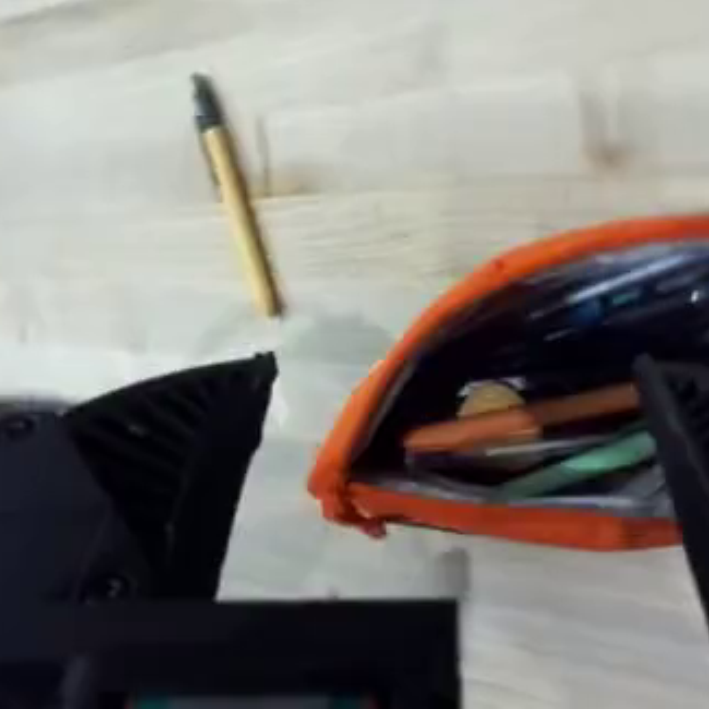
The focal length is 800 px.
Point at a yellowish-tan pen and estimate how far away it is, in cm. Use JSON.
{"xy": [236, 190], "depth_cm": 45.2}
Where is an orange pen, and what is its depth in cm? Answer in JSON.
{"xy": [520, 424], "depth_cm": 33.4}
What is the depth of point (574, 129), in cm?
35.7
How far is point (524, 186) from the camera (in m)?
0.37
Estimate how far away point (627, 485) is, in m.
0.32
